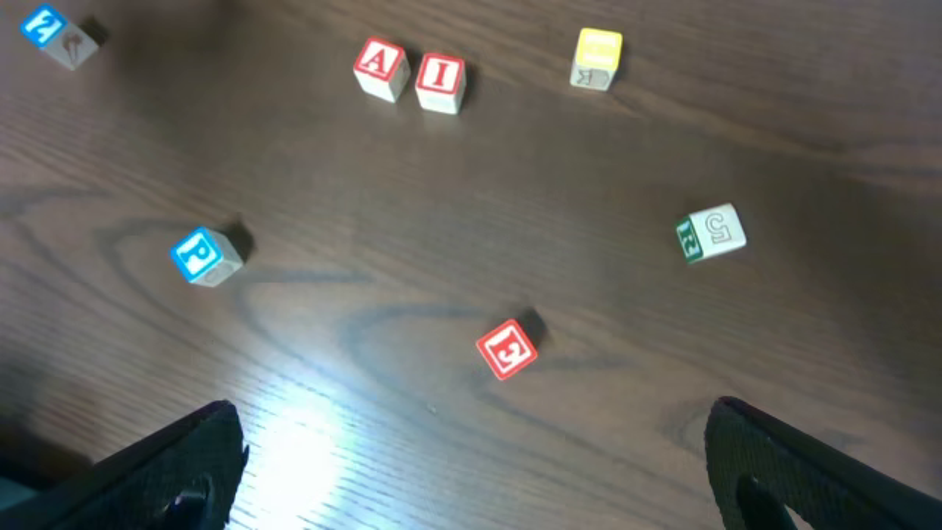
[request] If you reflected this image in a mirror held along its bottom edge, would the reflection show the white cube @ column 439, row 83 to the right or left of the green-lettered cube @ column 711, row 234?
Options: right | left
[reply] left
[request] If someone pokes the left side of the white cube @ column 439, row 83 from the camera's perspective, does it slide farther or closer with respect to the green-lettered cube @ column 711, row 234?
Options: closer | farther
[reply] closer
